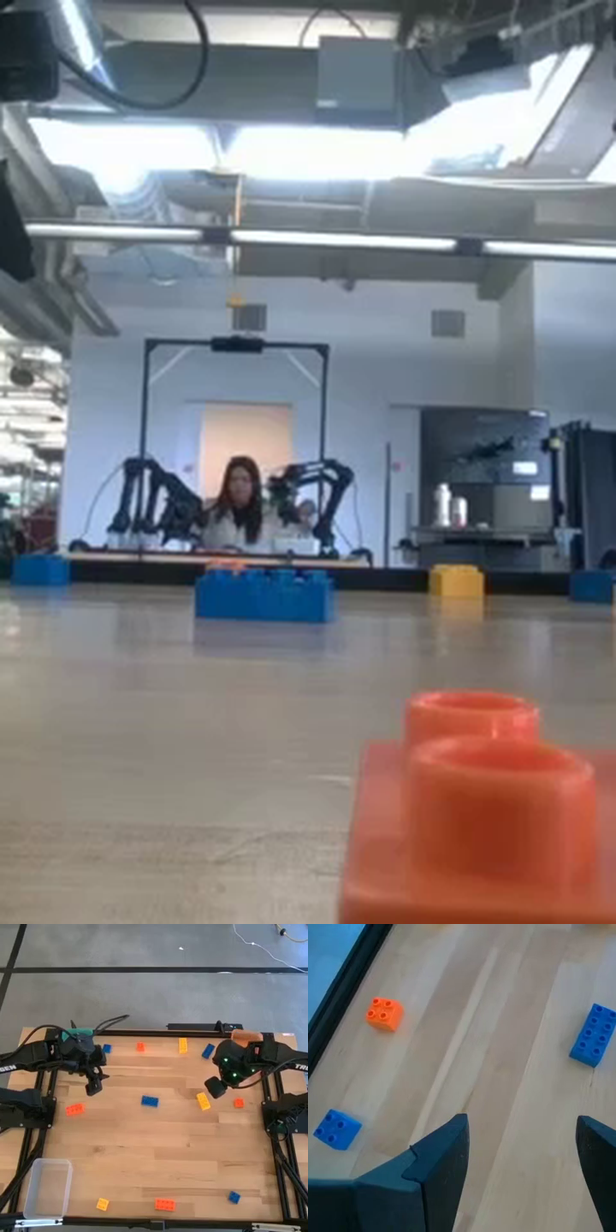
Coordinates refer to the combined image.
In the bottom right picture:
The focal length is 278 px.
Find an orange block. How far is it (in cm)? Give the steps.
Position in the image: (384, 1013)
Edges: (379, 1029), (389, 999)
Size in pixels = sqrt((389 - 379)^2 + (1029 - 999)^2) = 32 px
Actual size ≈ 3.7 cm
Distance from the camera = focal length * actual size / size in pixels = 278 * 3.7 / 32 = 32.1 cm
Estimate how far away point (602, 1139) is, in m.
0.083
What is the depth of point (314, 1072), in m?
0.334
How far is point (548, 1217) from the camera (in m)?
0.272
